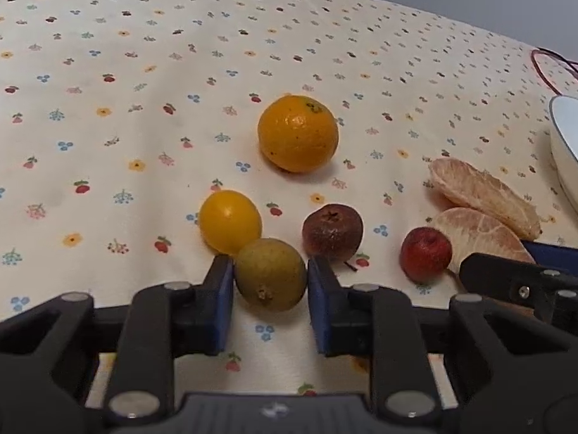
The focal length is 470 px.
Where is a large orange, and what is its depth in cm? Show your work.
Pixel: (297, 134)
Edge pixels: (258, 122), (337, 147)
Size in pixels = sqrt((337 - 258)**2 + (147 - 122)**2) = 83 px
Real size ~ 4.0 cm
Depth = focal length * real size / size in pixels = 470 * 4.0 / 83 = 22.7 cm
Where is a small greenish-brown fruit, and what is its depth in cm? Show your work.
Pixel: (270, 274)
Edge pixels: (270, 238), (270, 310)
Size in pixels = 310 - 238 = 72 px
Real size ~ 2.4 cm
Depth = focal length * real size / size in pixels = 470 * 2.4 / 72 = 15.7 cm
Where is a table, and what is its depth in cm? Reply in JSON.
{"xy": [88, 85], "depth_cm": 24.2}
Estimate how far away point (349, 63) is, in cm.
35.6
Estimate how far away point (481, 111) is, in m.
0.37
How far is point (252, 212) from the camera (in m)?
0.18
